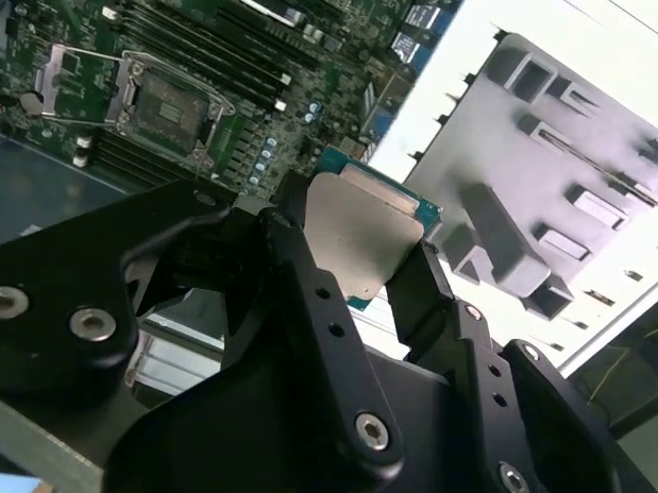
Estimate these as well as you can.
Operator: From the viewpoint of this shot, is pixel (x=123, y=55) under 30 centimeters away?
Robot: No
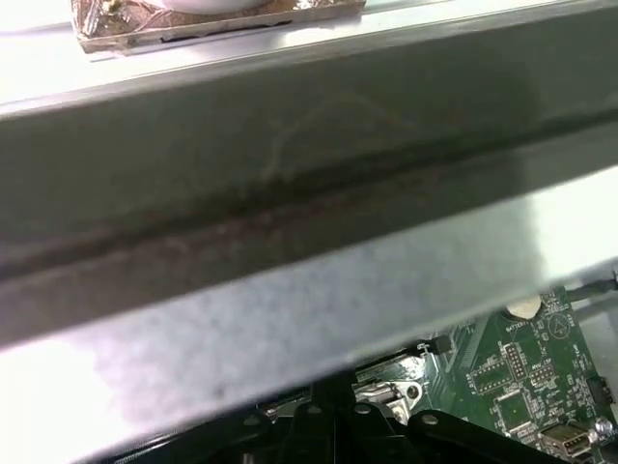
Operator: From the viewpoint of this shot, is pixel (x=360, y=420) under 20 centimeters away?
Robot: Yes
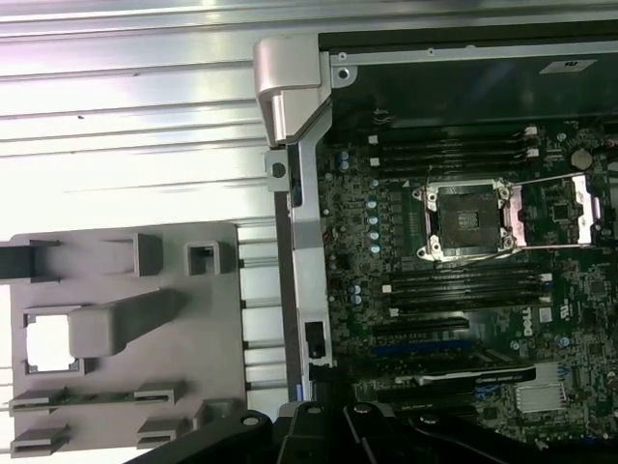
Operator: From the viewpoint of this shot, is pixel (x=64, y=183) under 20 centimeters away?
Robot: No
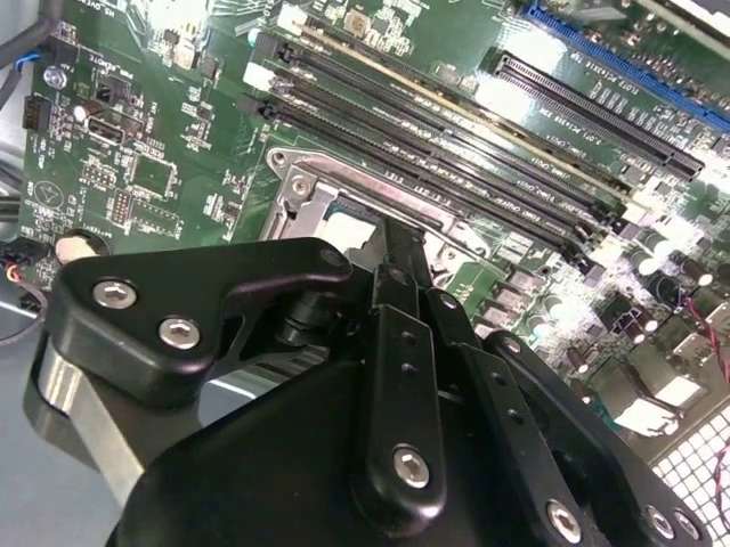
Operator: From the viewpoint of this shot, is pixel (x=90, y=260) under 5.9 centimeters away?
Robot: No
